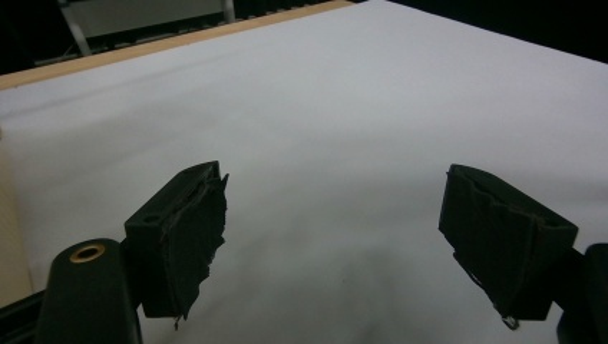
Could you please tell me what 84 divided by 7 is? 84 divided by 7 is 12.
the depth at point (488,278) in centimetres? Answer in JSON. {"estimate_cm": 8.0}
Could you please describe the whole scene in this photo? Two dark gripper fingers with ragged-edged pads reach over a broad, pale, empty surface. Light-coloured wood runs along the far edge and shows at the left side. The background beyond it is mostly dark, with part of a grey frame at the upper left.
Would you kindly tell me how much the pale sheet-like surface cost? I can't tell its price from a photo.
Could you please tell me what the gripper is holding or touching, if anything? The gripper isn't holding anything; its fingers are open with nothing between them.
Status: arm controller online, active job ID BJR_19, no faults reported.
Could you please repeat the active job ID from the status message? BJR_19
